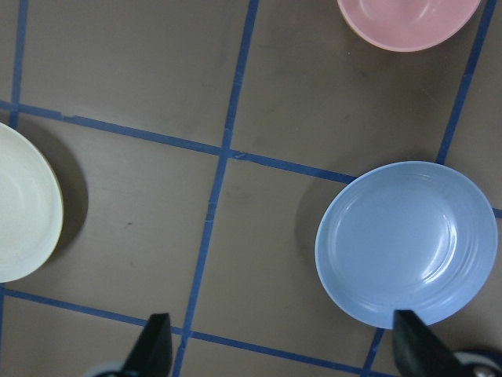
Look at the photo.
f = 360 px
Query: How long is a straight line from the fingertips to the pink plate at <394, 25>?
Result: 33 centimetres
